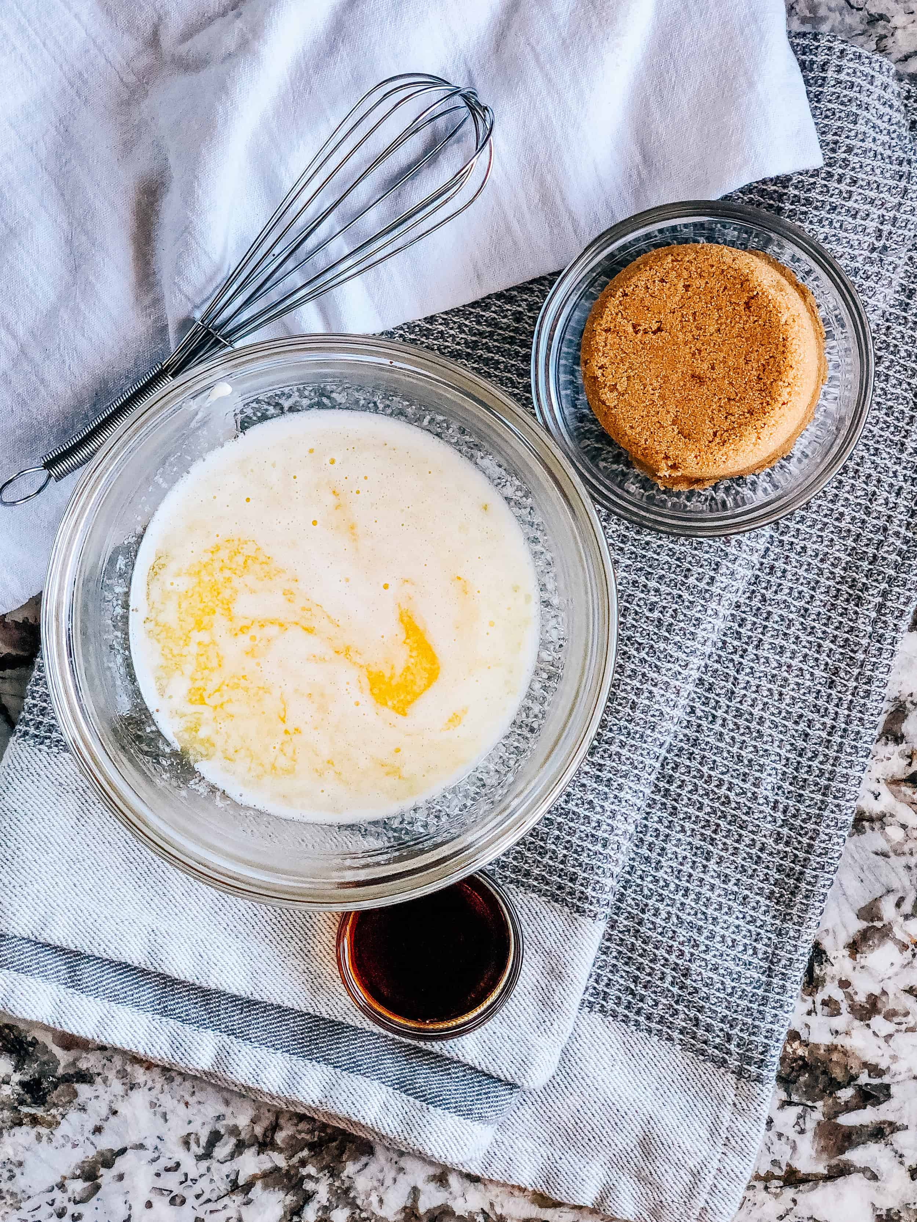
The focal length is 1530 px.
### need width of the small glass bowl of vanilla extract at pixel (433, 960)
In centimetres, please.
6.9 centimetres.

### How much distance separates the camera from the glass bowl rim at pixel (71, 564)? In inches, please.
21.6 inches.

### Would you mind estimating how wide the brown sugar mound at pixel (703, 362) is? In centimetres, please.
8.7 centimetres.

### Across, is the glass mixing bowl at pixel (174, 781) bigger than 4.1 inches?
Yes.

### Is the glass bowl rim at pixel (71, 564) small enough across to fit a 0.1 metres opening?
No.

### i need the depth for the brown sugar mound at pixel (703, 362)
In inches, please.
21.6 inches.

